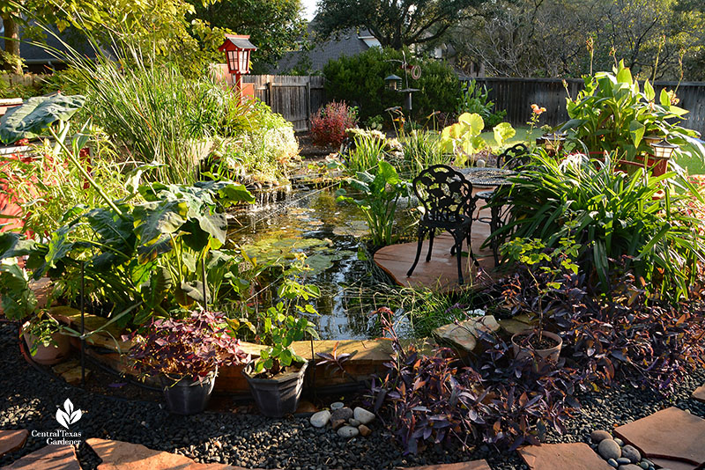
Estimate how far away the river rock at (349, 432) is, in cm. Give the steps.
Endpoints: (336, 432), (359, 432)
True size ≈ 9.1 cm
Size in the image = 359 - 336 = 23 px
Focal length ≈ 530 px
Distance from the camera = focal length * true size / size in the image = 530 * 9.1 / 23 = 209.7 cm
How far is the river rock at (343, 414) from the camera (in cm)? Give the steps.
Endpoints: (331, 413), (352, 413)
True size ≈ 9.0 cm
Size in the image = 352 - 331 = 21 px
Distance from the camera = focal length * true size / size in the image = 530 * 9.0 / 21 = 227.1 cm
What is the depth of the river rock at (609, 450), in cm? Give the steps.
Endpoints: (597, 449), (621, 449)
True size ≈ 9.2 cm
Size in the image = 621 - 597 = 24 px
Distance from the camera = focal length * true size / size in the image = 530 * 9.2 / 24 = 203.2 cm
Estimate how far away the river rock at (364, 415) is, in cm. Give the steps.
Endpoints: (353, 410), (373, 420)
True size ≈ 9.3 cm
Size in the image = sqrt((373 - 353)^2 + (420 - 410)^2) = 22 px
Distance from the camera = focal length * true size / size in the image = 530 * 9.3 / 22 = 224.0 cm
